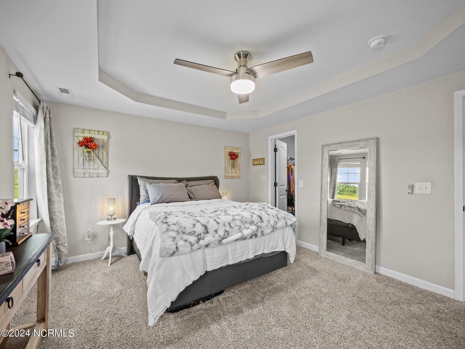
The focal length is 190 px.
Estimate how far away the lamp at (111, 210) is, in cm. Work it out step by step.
Edges: (110, 198), (111, 220)
Actual span ≈ 34.2 cm
Span in the image = √((111 - 110)² + (220 - 198)²) = 22 px
Depth = focal length × actual span / span in the image = 190 × 34.2 / 22 = 295.4 cm
